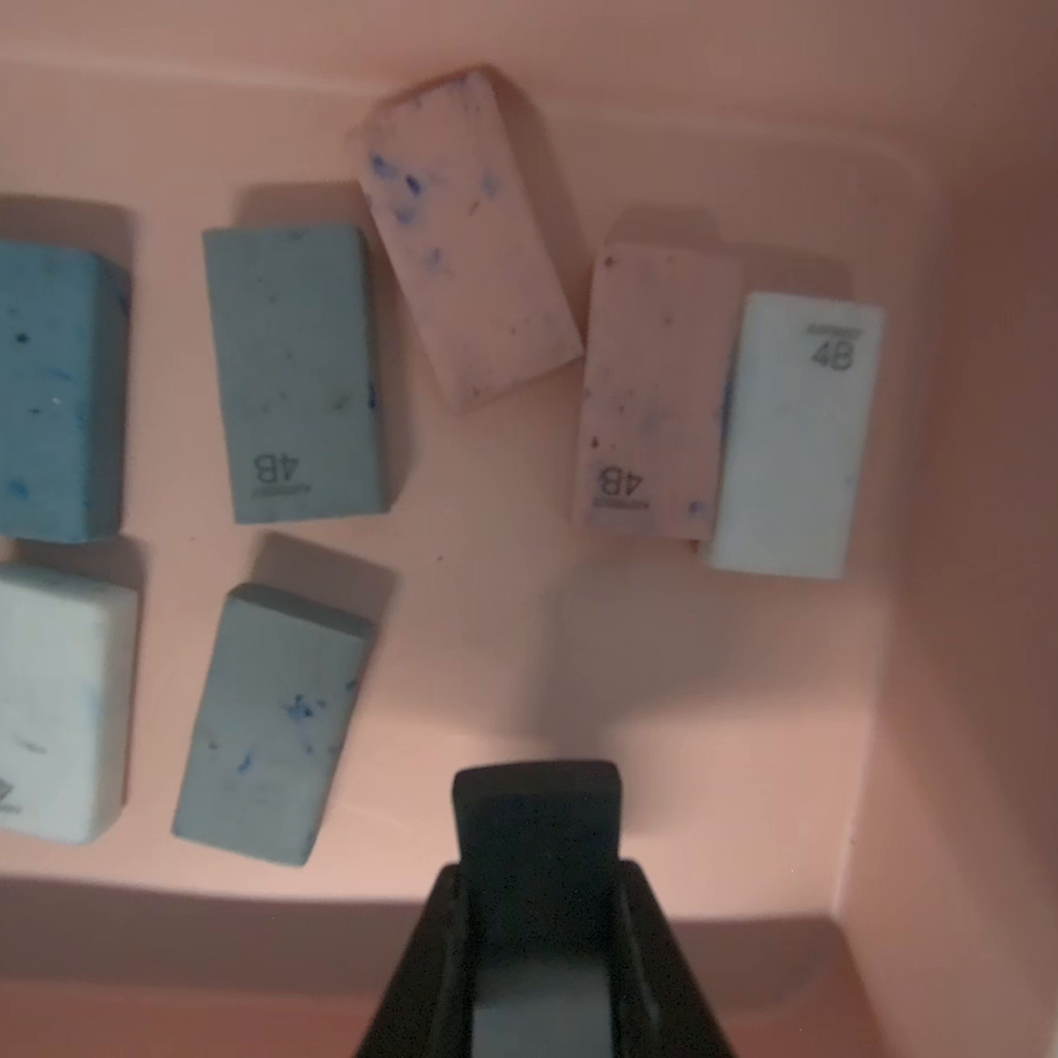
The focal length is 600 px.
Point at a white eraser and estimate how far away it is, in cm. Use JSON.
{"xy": [51, 626], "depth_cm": 10.2}
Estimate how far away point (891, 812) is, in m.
0.119
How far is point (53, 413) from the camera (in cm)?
9.7
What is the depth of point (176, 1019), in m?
0.125
